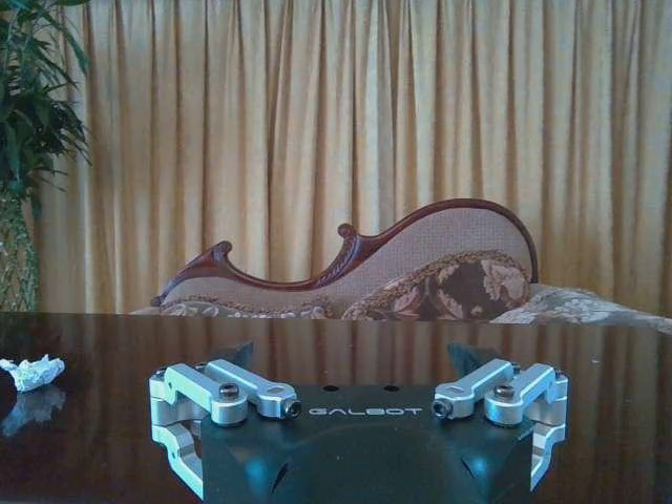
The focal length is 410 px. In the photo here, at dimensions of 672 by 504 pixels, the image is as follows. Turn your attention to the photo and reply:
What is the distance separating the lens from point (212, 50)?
2.376 meters

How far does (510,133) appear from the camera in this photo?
7.427 feet

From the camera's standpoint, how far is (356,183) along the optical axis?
232.6cm

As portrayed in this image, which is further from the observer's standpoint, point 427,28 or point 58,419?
point 427,28

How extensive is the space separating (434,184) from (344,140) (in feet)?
1.838

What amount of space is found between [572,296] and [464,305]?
34.7 cm

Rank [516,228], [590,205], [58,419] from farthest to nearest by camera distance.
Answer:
1. [590,205]
2. [516,228]
3. [58,419]

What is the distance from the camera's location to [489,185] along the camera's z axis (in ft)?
7.525

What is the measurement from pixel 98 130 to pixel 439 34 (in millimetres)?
2065

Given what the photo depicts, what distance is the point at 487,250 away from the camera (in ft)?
5.071

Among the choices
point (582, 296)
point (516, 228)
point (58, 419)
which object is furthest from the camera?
point (516, 228)

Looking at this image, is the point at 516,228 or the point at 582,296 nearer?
the point at 582,296

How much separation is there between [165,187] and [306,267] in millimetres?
967

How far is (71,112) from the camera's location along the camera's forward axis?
1964mm

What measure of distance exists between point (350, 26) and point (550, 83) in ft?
3.761

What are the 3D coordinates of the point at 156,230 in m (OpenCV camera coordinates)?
(-1.050, -0.145, 2.463)

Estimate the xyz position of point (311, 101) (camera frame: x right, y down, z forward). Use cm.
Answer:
(-11.6, -87.5, 234.1)

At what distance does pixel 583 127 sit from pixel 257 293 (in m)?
1.960

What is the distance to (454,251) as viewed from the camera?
169.4 centimetres

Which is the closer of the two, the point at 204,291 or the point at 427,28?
the point at 204,291

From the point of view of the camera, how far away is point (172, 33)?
2.386m

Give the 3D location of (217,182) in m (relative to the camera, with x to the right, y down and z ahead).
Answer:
(-0.670, -0.427, 2.419)

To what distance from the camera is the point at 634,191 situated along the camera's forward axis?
7.326 feet
